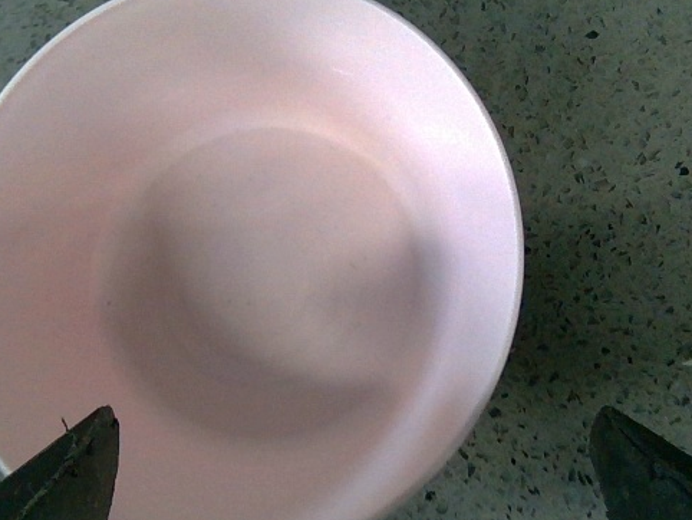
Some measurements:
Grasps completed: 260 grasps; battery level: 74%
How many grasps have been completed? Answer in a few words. 260 grasps
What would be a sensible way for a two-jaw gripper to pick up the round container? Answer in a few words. Pinch it by the rim
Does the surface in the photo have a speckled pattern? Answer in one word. Yes
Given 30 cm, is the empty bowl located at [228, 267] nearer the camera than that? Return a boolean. true
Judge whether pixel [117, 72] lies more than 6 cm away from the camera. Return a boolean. true
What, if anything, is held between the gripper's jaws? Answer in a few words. Nothing clearly held; the bowl's rim is between the open jaws
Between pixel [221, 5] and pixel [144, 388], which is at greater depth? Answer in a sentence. The more distant is pixel [144, 388].
